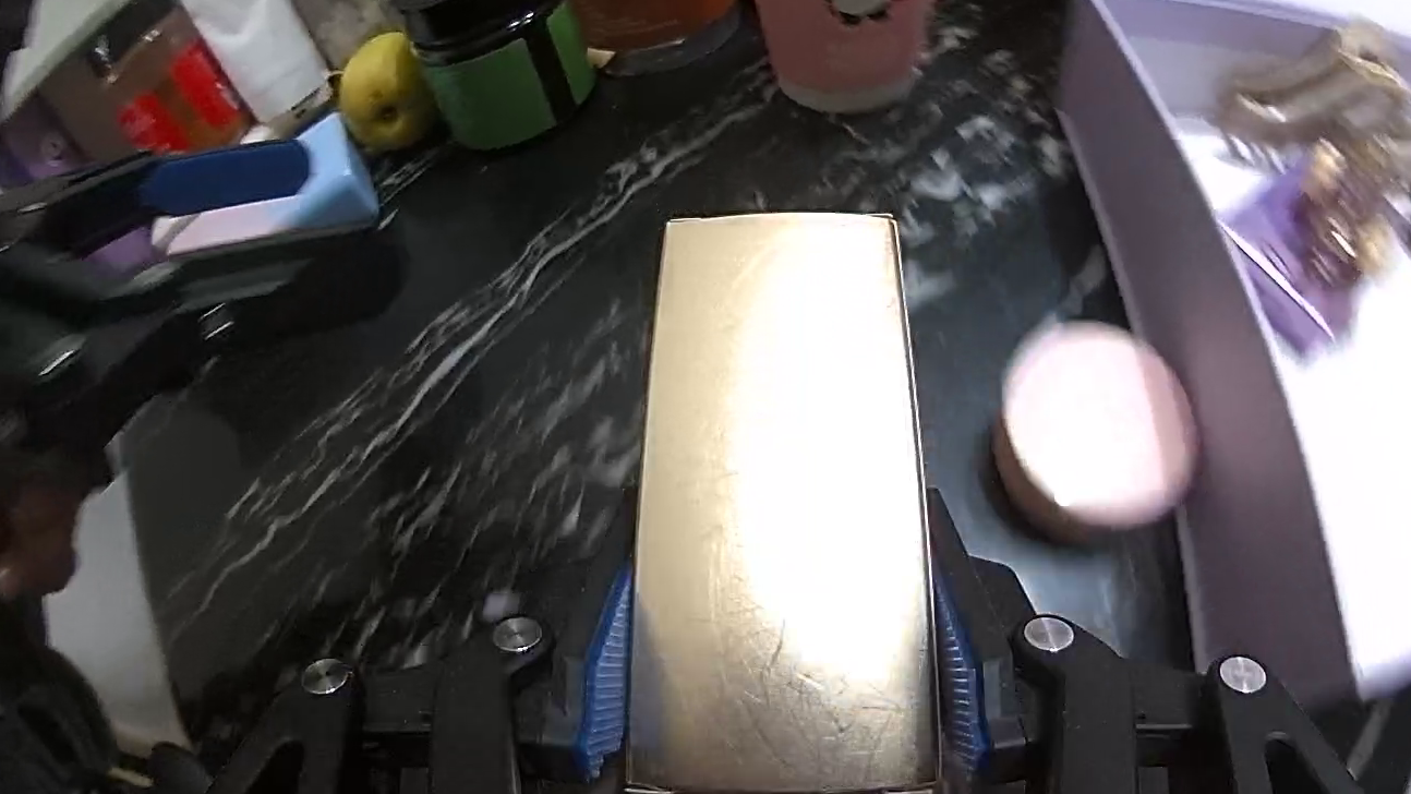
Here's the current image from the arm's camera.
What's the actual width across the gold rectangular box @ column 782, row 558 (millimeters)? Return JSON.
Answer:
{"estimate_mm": 43}
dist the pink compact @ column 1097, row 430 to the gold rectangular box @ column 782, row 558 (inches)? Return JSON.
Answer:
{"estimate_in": 3.5}
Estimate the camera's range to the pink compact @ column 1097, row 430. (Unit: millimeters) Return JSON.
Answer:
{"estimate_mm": 142}
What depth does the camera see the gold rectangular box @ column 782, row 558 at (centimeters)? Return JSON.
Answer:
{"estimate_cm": 9.3}
